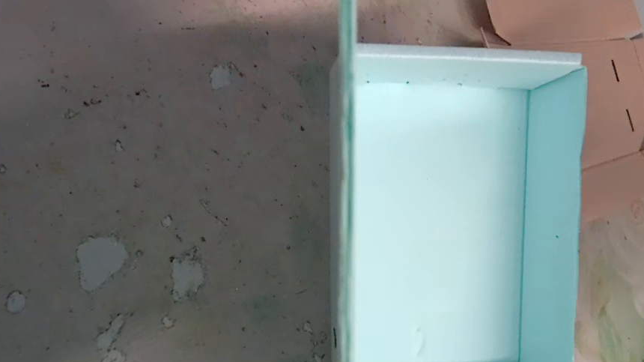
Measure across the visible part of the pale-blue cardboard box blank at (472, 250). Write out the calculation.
Physical span: about 10.6 cm
Edge pixels: (352, 245), (578, 256)
Apparent span = sqrt((578 - 352)^2 + (256 - 245)^2) = 226 px
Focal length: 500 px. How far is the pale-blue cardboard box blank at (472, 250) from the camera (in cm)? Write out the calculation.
Depth = focal length * physical span / apparent span = 500 * 10.6 / 226 = 23.5 cm
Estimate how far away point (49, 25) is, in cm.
21.4
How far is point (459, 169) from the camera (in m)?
0.251
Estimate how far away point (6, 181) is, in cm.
19.5
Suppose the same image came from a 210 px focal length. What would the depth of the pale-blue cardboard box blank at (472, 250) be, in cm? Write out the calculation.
Depth = focal length * physical span / apparent span = 210 * 10.6 / 226 = 9.8 cm
